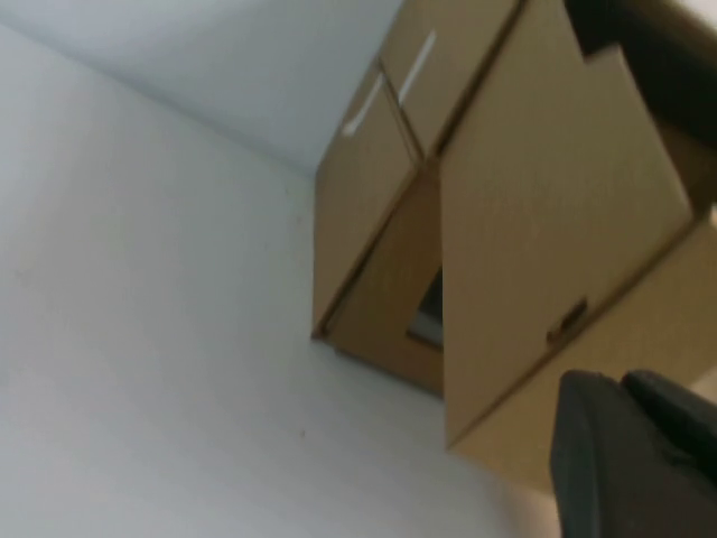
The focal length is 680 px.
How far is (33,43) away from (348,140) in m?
0.32

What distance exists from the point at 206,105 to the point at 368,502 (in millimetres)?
480

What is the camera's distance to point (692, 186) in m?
0.54

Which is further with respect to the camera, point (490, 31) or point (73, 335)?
point (490, 31)

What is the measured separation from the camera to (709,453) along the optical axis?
0.09 meters

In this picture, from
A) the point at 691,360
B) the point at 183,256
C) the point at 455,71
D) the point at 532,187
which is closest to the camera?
the point at 691,360

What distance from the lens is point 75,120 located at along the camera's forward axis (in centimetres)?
55.8

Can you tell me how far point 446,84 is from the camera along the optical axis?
16.64 inches

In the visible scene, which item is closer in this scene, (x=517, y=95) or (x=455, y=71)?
(x=517, y=95)

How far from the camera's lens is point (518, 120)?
316mm

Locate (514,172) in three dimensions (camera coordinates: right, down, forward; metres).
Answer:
(0.071, -0.046, 0.297)

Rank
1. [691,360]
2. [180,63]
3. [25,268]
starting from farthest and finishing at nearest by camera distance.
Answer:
[180,63] → [25,268] → [691,360]

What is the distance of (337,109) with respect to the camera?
2.336 feet

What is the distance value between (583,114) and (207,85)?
508mm

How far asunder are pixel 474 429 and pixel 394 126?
292mm

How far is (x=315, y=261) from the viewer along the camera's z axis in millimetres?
546

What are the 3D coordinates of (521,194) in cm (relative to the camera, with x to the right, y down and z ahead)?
(7.1, -3.5, 28.3)

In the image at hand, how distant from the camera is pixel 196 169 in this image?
23.66 inches

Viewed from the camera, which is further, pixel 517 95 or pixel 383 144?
pixel 383 144

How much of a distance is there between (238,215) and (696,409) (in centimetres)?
49.5

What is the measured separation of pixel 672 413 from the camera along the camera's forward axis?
0.321 feet

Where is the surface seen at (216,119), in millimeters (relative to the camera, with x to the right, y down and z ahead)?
(-140, -165, 708)

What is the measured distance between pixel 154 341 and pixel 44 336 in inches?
2.28
